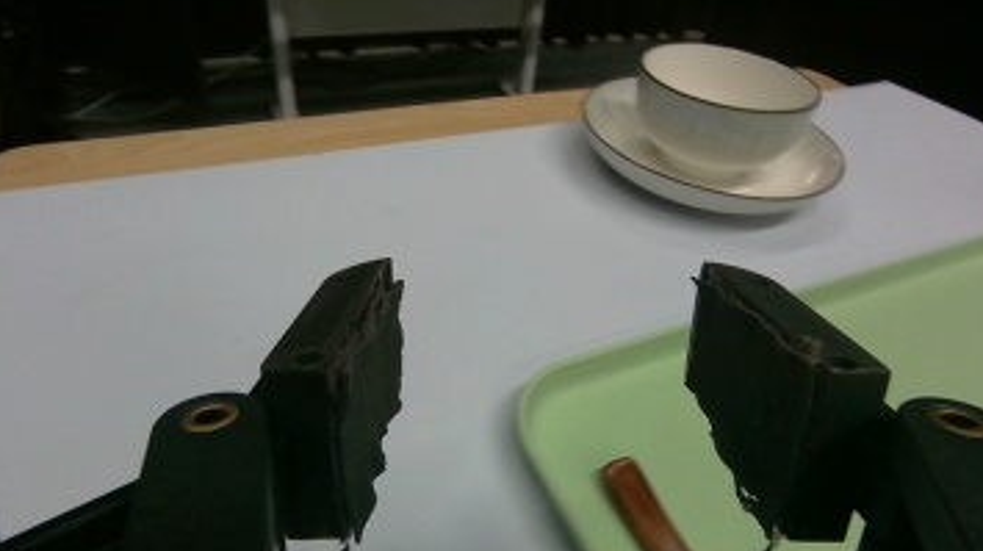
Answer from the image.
What's the actual width across the white bowl located at <721, 123>? Use millimeters. Just the number.
Answer: 104
